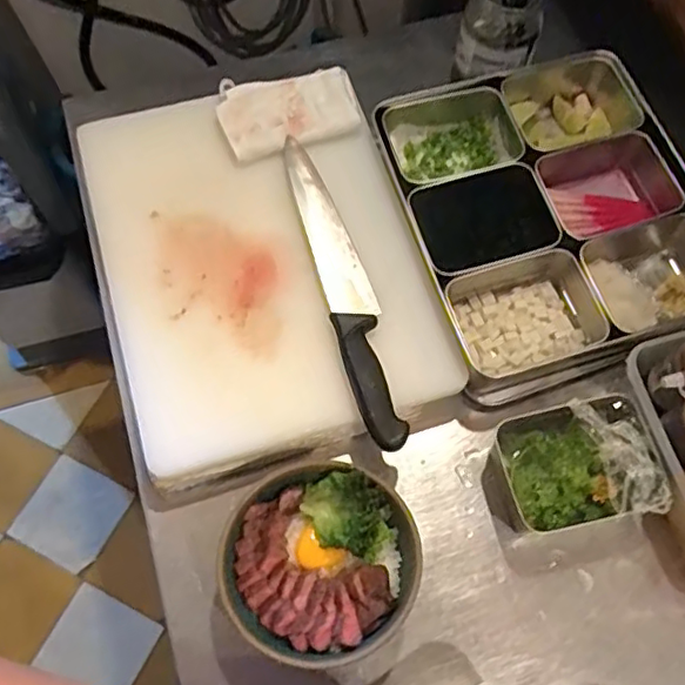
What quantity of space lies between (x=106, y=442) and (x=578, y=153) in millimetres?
1214

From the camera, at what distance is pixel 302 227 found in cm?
68.0

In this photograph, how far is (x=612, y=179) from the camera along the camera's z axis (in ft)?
2.52

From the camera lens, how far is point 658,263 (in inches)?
29.13

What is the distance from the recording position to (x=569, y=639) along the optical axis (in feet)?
1.86

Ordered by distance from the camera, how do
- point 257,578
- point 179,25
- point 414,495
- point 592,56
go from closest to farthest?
point 257,578 → point 414,495 → point 592,56 → point 179,25

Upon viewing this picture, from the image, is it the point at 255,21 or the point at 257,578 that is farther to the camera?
the point at 255,21

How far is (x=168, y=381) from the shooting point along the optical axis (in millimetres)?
627

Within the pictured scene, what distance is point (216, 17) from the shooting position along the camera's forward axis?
56.19 inches

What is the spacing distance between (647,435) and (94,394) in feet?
4.45

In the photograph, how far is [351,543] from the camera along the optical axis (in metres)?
0.53

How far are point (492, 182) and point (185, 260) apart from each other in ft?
1.08

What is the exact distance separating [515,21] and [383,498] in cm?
55.3

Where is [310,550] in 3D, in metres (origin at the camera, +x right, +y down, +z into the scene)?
(-0.026, 0.174, 0.547)

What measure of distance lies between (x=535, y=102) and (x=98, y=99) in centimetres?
53.9

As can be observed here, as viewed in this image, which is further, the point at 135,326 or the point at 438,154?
the point at 438,154

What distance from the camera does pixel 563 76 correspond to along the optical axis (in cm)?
79.8

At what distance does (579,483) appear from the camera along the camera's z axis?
0.57 m

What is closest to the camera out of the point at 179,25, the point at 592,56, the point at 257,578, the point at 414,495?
the point at 257,578

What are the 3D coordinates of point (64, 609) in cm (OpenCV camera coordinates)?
(-60.2, 57.7, 141.5)

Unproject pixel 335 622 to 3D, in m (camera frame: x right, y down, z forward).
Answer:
(-0.006, 0.222, 0.515)

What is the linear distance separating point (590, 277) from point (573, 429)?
6.19 inches

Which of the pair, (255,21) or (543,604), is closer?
(543,604)
